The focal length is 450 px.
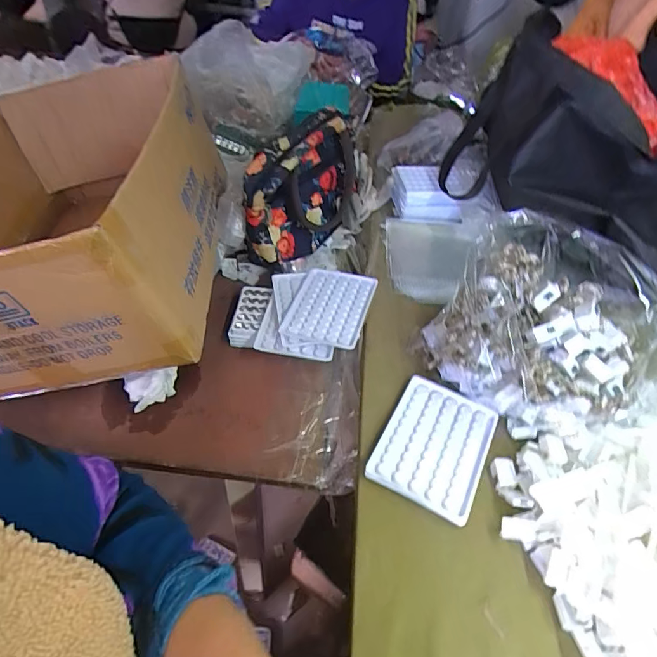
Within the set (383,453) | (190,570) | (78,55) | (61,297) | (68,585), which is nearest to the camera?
(68,585)

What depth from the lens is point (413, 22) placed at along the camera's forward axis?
1.29 metres

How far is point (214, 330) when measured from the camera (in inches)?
22.68

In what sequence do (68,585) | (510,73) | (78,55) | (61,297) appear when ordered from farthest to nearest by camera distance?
(78,55) > (510,73) > (61,297) > (68,585)

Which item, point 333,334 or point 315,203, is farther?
point 315,203

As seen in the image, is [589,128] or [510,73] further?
[510,73]

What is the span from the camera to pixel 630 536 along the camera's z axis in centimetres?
34.7

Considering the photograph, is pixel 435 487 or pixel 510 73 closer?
pixel 435 487

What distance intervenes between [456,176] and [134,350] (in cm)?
56.1

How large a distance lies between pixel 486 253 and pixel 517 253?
1.19 inches

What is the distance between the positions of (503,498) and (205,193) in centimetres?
45.8

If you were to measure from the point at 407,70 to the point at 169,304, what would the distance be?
133.3 cm

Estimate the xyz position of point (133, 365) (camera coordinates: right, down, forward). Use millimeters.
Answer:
(-194, 37, 447)

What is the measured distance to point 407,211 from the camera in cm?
68.6

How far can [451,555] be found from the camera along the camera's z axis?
36.4 centimetres

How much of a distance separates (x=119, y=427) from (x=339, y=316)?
27.5cm

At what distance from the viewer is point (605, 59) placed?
0.57 metres

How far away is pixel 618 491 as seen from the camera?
14.85 inches

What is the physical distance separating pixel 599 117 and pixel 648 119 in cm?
14.0

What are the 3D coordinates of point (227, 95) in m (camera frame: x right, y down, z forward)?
(-0.166, -0.385, 0.742)

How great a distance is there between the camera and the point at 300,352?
0.53 m

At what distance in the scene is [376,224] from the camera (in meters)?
0.70

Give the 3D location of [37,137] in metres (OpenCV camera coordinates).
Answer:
(-0.417, -0.273, 0.643)
